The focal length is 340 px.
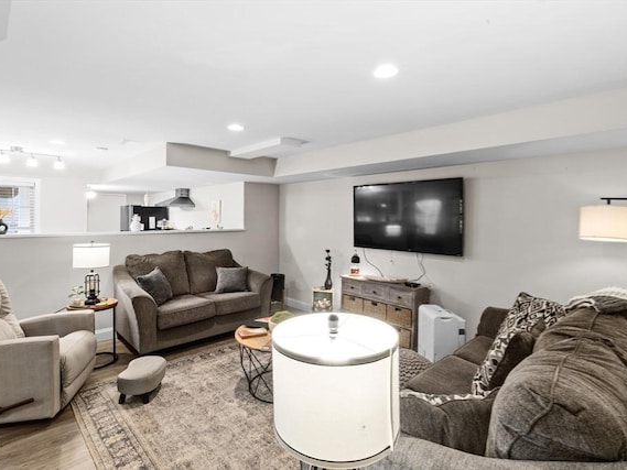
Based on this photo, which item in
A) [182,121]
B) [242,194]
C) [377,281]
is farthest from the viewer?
[242,194]

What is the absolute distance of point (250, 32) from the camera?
1674 millimetres

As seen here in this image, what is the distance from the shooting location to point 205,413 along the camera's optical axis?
2.50 meters

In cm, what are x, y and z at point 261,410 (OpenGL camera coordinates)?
(-40, -134, -258)

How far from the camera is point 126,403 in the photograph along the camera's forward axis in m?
2.59

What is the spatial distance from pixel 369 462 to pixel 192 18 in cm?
184

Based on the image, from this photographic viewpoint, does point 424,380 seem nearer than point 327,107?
Yes

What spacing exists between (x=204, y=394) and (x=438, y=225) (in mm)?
2921

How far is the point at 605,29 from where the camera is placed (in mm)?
1671

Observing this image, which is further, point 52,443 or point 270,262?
point 270,262

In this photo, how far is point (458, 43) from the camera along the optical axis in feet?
5.87

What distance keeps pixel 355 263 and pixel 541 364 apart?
3.56m

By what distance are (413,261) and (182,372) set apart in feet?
9.46

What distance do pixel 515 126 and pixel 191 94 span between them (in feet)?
8.42

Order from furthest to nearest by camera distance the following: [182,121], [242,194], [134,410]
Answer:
[242,194] > [182,121] > [134,410]

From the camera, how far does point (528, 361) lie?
1269mm

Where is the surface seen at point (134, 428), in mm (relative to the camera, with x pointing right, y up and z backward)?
(-1223, -1327, -2285)

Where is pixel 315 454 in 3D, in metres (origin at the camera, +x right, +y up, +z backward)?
(0.00, -0.50, -0.77)

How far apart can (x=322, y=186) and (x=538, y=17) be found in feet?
12.6

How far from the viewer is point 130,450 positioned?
2.07 m

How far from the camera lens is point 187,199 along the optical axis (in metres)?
6.75

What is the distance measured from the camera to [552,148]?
2963 millimetres

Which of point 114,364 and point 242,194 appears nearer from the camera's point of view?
point 114,364
